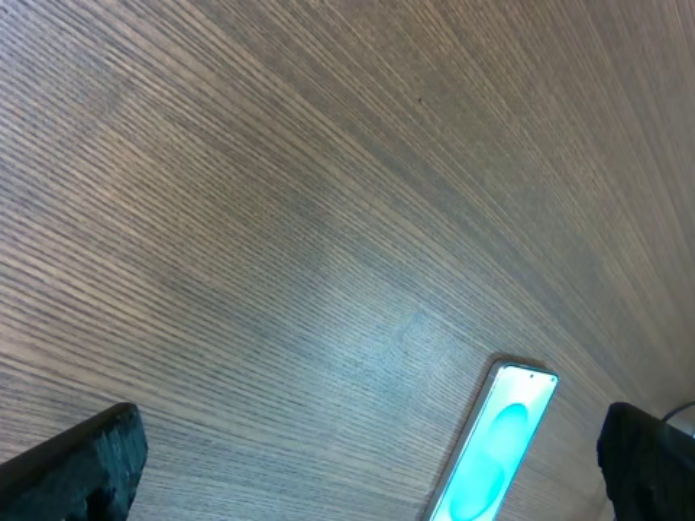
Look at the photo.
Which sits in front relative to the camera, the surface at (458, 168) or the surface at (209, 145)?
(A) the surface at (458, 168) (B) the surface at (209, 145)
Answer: B
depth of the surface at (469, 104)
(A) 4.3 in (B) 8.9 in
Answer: B
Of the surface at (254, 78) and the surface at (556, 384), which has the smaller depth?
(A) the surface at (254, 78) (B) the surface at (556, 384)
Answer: A
